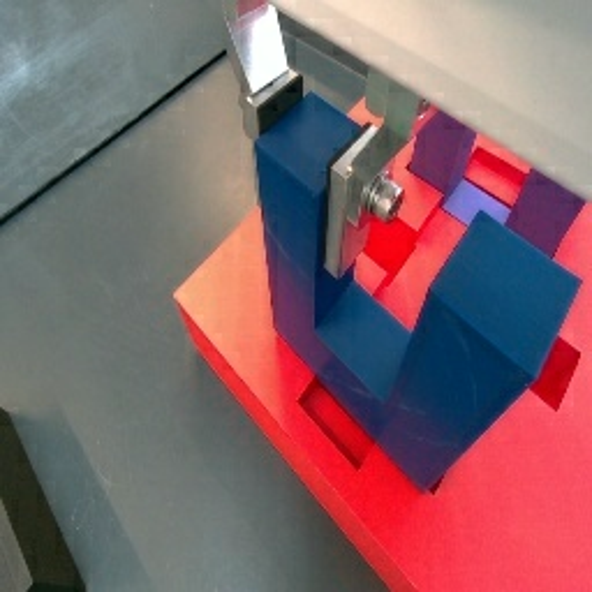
Now determine: the point at column 417, row 461 or the point at column 230, row 350, which is farther from the camera?
the point at column 230, row 350
Please estimate how far the point at column 230, row 350 lies from the point at column 417, row 461. Use cm.
10.8 cm
Let me know the depth of the point at column 327, row 563. Use cm.
20.6 cm
